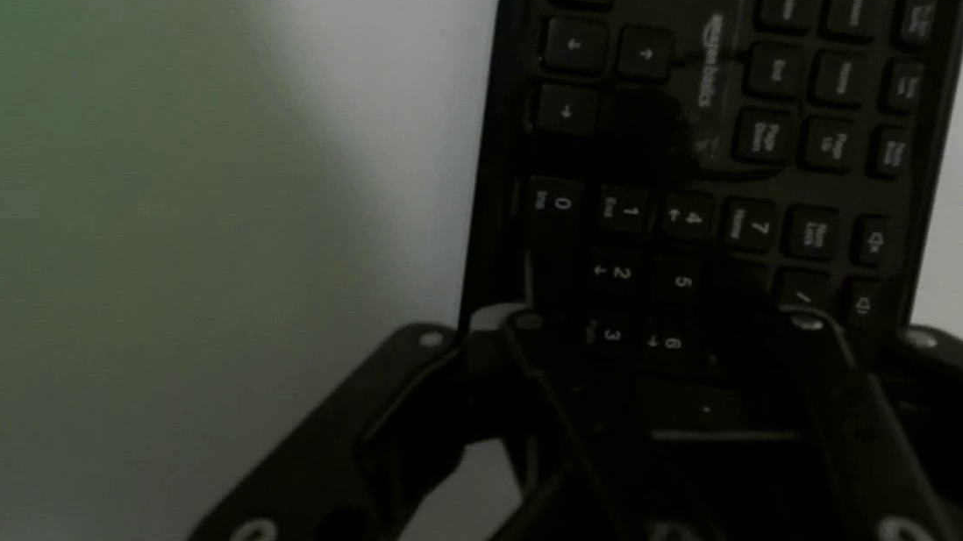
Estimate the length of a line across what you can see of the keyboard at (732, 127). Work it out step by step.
Physical size ≈ 13.5 cm
Opposite edges: (487, 97), (941, 153)
Size in pixels = sqrt((941 - 487)^2 + (153 - 97)^2) = 457 px
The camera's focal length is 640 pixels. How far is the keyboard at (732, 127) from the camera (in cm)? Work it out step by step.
Depth = focal length * physical size / size in pixels = 640 * 13.5 / 457 = 18.9 cm
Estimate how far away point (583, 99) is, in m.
0.188
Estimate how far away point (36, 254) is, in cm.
20.1
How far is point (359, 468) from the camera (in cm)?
8.7
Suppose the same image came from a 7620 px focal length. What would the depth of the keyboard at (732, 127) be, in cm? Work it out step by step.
Depth = focal length * physical size / size in pixels = 7620 * 13.5 / 457 = 225.1 cm
